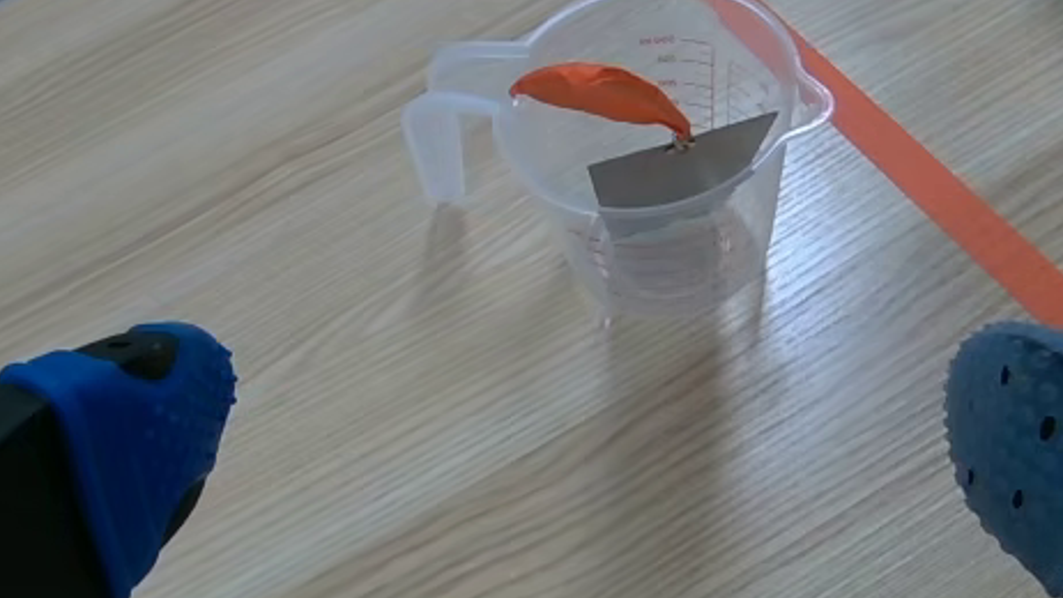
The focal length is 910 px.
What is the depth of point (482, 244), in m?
0.364
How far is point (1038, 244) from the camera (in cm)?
31.9
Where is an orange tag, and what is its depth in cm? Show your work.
Position in the image: (610, 93)
Edge pixels: (533, 72), (681, 113)
Size in the image = sqrt((681 - 533)**2 + (113 - 72)**2) = 154 px
Physical size ~ 4.5 cm
Depth = focal length * physical size / size in the image = 910 * 4.5 / 154 = 26.6 cm
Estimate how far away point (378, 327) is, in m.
0.354
